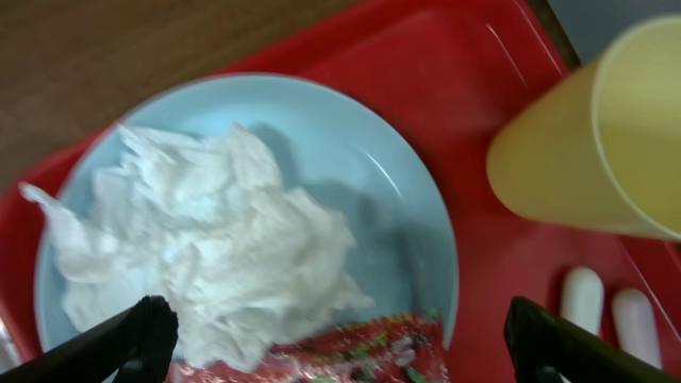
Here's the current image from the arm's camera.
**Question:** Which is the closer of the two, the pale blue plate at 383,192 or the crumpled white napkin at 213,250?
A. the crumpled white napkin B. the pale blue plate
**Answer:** A. the crumpled white napkin

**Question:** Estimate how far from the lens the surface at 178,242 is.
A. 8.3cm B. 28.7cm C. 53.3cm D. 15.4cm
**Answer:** D. 15.4cm

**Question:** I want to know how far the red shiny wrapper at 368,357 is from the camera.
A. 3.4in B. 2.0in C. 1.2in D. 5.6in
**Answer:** D. 5.6in

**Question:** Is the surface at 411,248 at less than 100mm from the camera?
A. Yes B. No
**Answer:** B. No

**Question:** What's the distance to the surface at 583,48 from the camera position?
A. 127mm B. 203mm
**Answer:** B. 203mm

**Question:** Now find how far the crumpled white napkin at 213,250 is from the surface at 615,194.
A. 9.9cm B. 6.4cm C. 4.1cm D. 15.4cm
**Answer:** D. 15.4cm

